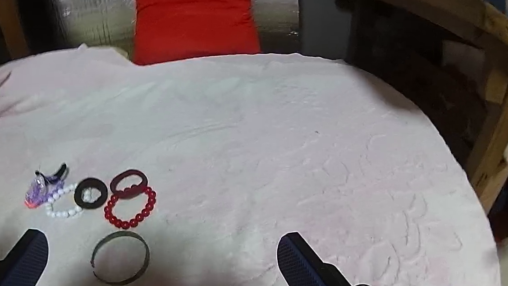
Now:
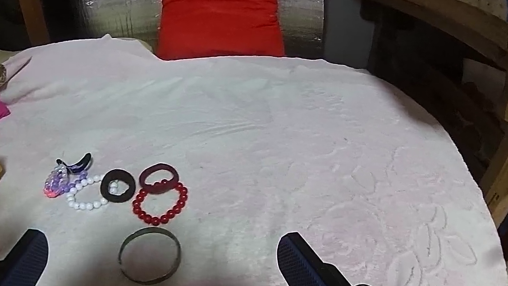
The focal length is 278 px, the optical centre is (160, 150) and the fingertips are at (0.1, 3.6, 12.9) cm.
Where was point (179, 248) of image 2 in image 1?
[147, 249]
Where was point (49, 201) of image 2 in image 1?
[29, 212]
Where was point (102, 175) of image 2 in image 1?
[75, 184]
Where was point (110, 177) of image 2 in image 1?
[84, 186]
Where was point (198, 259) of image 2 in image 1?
[166, 259]
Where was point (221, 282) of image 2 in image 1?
[190, 281]
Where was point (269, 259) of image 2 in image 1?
[235, 257]
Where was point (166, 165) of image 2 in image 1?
[136, 171]
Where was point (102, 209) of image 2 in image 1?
[78, 216]
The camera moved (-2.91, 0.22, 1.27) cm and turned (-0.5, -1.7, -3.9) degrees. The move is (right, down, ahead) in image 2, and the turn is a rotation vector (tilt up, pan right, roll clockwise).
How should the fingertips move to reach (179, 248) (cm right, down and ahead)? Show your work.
In image 1: (147, 249)
Lens distortion: small
Corrected for the turn = (147, 249) rotated by (0.5, 1.7, 3.9) degrees = (149, 245)
Disparity in x = 149 - 179 = -30 px
Pixels from centre = 149 - 160 = -11 px
Depth = (focal length · move right - pixels from centre · move ahead) / disparity = (278 · (-2.91) - (-11) · 1.27) / (-30) = (-808.98 - (-13.97)) / (-30) = -795.01 / (-30) = 26.5 cm
Right of the camera ≈ 1.9 cm
Down from the camera ≈ 9.7 cm
From the fingertips = (right, down, depth) - fingertips = (1.9, 9.7, 26.5) - (0.1, 3.6, 12.9) = (1.8, 6.1, 13.6) cm
Between the fingers? no
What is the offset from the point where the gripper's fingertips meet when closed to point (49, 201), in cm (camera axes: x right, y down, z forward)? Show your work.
In image 1: (29, 212)
Lens distortion: too large to triangulate
Depth by eye ≈ 34.0 cm
Right of the camera ≈ -14.6 cm
Down from the camera ≈ 6.7 cm
From the fingertips = (right, down, depth) - fingertips = (-14.6, 6.7, 34.0) - (0.1, 3.6, 12.9) = (-14.7, 3.1, 21.1) cm
Between the fingers? no
